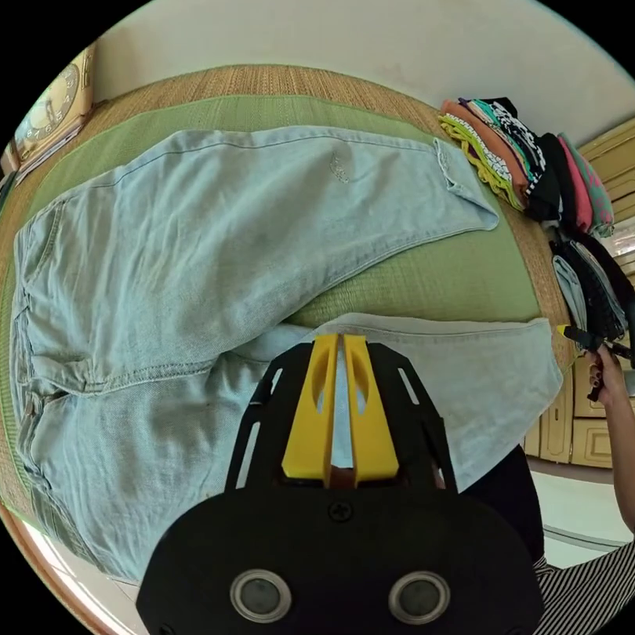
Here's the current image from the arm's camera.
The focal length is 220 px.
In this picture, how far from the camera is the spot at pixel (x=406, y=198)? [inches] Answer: roughly 14 inches
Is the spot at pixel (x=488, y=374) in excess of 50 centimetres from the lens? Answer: no
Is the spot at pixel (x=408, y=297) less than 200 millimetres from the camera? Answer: no
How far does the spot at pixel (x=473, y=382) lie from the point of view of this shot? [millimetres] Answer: roughly 290 millimetres
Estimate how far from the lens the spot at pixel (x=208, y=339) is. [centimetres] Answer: roughly 20 centimetres
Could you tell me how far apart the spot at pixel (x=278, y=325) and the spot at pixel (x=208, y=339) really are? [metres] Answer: roughly 0.07 metres
